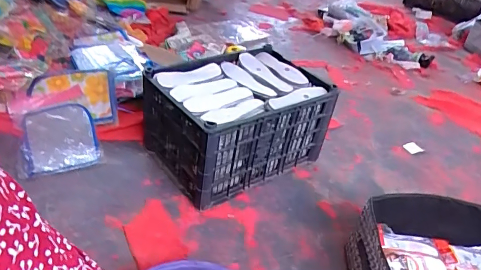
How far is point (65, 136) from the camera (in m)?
1.342
